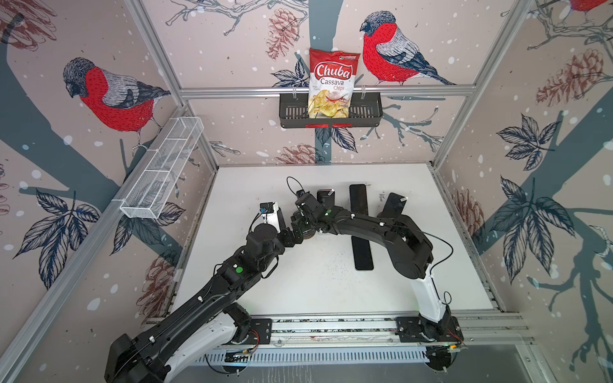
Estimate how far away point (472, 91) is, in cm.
94.3
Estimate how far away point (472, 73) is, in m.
0.92
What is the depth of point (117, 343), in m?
0.41
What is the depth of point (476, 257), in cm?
96.5
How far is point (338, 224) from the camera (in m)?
0.66
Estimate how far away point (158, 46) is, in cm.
80.8
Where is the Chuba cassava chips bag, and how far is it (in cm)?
(331, 72), 84.2 cm
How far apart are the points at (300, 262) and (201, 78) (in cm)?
82.1
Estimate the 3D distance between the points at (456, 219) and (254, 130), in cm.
103.3
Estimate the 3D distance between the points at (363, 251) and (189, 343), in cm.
62.9
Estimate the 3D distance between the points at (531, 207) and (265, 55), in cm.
103.4
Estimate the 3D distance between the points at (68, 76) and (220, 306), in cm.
64.4
